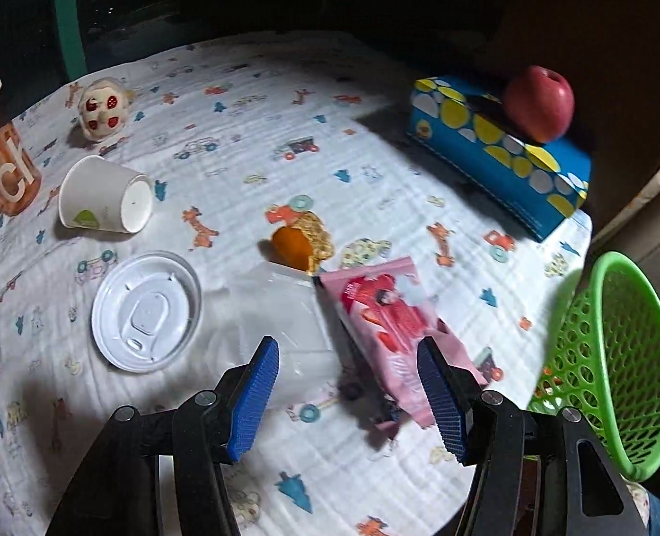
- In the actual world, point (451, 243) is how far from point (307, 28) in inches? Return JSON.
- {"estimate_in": 26.2}
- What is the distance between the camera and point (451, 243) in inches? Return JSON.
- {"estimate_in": 10.1}
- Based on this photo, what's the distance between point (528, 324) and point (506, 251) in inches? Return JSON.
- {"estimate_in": 3.1}
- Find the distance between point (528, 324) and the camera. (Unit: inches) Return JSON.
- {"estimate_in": 8.5}
